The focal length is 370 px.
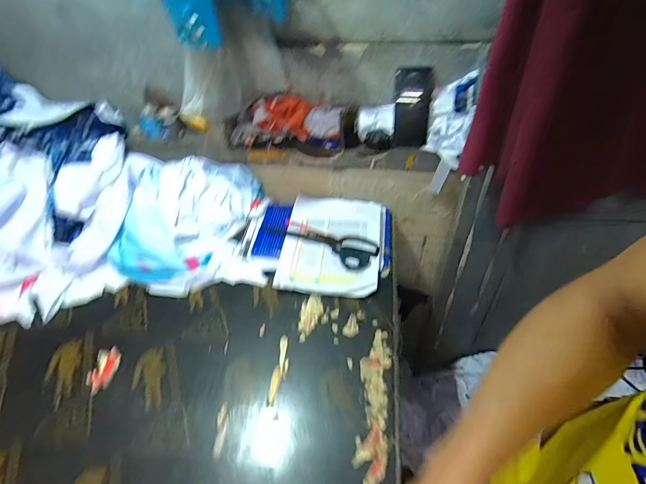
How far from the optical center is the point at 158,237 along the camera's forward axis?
811mm

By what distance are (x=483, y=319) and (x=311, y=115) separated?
776 mm

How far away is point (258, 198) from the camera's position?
37.11 inches

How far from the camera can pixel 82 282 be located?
2.630ft

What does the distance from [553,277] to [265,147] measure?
0.81 m

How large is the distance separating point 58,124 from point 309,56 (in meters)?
0.62

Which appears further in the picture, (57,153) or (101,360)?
(57,153)

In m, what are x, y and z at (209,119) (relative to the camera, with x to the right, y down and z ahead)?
(-0.249, -0.268, 0.803)

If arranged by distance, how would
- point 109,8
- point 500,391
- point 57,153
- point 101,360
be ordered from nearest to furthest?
1. point 500,391
2. point 101,360
3. point 109,8
4. point 57,153

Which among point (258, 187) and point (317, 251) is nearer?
point (317, 251)

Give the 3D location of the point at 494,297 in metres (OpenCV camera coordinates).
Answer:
(0.488, 0.157, 1.046)

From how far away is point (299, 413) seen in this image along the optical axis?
23.30 inches

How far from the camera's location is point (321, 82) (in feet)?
2.81

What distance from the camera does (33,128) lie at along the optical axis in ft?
2.76

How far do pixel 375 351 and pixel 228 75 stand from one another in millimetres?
649

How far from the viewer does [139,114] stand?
901 mm

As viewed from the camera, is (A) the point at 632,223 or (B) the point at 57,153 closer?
(A) the point at 632,223

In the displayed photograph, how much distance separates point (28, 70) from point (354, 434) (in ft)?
3.58

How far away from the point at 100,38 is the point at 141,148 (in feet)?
0.83

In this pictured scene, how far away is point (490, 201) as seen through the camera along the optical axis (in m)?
0.84

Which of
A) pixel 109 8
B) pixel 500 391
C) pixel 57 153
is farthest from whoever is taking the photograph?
pixel 57 153

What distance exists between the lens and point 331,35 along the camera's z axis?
0.76 meters

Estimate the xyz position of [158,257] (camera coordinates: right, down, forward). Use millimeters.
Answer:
(-354, 33, 791)
